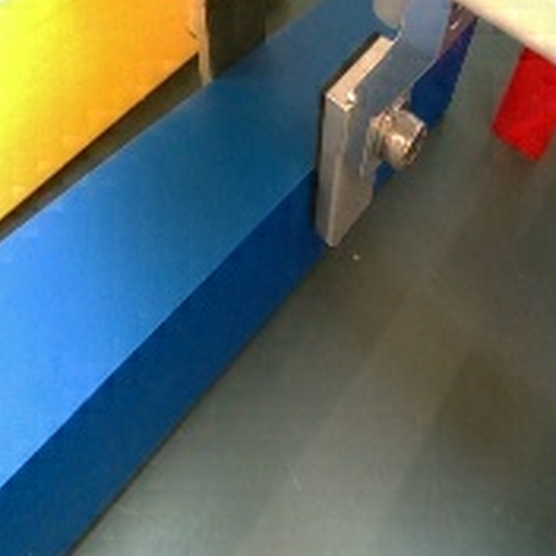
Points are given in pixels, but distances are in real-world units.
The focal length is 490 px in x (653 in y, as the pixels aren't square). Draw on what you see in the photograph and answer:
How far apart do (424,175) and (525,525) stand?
3.70 inches

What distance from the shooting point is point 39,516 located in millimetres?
93

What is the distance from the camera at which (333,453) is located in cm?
13.3

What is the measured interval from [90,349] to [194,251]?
0.027 m

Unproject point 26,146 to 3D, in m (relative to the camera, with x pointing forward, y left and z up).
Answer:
(0.151, 0.079, 0.031)

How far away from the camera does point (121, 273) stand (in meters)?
0.102

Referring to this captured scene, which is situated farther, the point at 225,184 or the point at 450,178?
the point at 450,178

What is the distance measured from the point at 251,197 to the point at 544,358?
0.099 m

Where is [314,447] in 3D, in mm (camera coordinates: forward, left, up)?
(133, -10, -34)

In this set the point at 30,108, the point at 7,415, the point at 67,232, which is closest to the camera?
the point at 7,415

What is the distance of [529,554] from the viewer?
12.6 centimetres

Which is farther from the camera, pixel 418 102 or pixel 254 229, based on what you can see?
pixel 418 102

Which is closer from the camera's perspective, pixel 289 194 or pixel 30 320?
pixel 30 320

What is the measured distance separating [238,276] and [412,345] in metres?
0.062

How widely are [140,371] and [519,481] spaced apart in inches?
4.00

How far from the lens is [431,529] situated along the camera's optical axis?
126mm

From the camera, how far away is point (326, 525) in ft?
0.407

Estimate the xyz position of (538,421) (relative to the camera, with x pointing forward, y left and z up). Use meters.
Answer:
(0.142, -0.073, -0.030)

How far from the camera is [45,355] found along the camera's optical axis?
0.301ft

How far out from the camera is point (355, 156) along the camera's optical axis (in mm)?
116

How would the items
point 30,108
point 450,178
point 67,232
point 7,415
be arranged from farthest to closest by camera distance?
point 450,178 → point 30,108 → point 67,232 → point 7,415

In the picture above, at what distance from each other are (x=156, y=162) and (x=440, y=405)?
93 millimetres

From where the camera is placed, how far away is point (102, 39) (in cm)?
15.7
